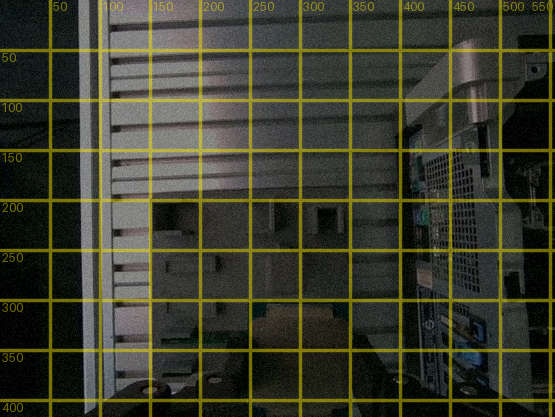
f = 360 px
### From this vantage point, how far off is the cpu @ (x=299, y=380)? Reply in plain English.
From the lens, the cpu @ (x=299, y=380) is about 15.1cm away.

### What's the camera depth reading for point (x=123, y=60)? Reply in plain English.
The depth of point (x=123, y=60) is 42.2cm.

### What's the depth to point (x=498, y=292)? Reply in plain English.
Point (x=498, y=292) has a depth from the camera of 23.8cm.

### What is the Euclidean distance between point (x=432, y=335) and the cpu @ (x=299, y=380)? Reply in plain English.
Measured point to point, point (x=432, y=335) and the cpu @ (x=299, y=380) are 28.6cm apart.

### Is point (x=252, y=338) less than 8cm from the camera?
no

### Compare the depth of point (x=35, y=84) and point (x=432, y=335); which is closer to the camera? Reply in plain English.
From the camera's viewpoint, the closer of point (x=35, y=84) and point (x=432, y=335) is point (x=432, y=335).

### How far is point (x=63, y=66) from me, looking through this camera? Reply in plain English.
From the viewpoint of this photo, point (x=63, y=66) is 129.4cm away.

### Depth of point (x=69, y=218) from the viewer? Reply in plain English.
The z-distance from the camera to point (x=69, y=218) is 125.2cm.

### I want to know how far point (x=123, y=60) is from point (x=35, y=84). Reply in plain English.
distance from point (x=123, y=60) to point (x=35, y=84) is roughly 114.6cm

